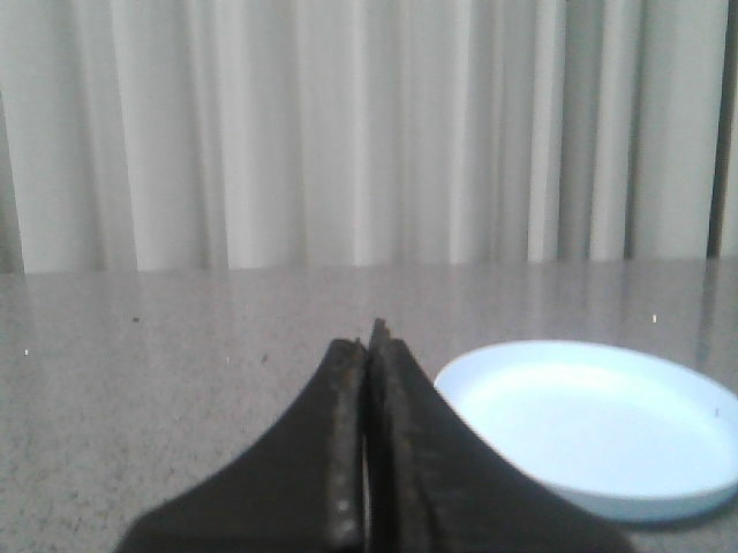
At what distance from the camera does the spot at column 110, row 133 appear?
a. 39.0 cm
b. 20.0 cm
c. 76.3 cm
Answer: c
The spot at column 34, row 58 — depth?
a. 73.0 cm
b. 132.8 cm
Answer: a
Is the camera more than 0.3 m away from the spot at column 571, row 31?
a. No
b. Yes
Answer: b
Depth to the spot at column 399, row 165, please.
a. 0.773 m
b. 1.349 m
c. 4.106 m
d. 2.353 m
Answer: a
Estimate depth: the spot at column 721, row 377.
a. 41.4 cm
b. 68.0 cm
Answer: a
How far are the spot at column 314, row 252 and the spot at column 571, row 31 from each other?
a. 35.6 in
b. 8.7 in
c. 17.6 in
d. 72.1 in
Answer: c
